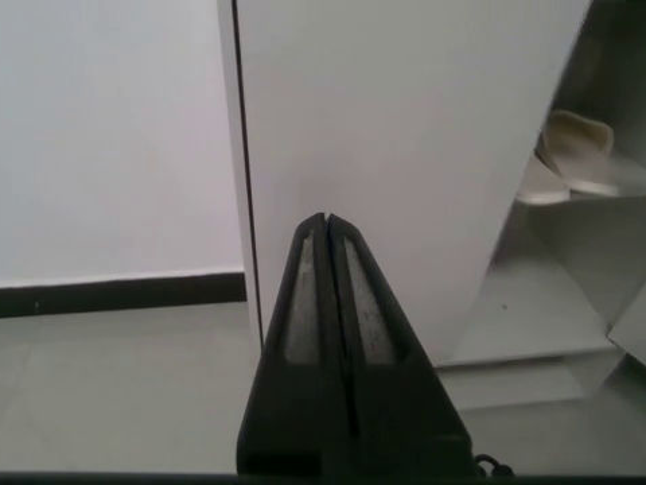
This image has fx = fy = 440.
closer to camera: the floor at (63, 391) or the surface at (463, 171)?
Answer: the surface at (463, 171)
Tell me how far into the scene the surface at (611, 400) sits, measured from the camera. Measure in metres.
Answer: around 0.690 metres
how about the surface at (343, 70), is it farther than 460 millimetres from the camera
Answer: no
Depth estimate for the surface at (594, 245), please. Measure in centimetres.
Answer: around 63.9 centimetres
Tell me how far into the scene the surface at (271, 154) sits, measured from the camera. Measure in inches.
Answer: around 12.5 inches
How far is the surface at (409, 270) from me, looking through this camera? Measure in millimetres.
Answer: around 427 millimetres
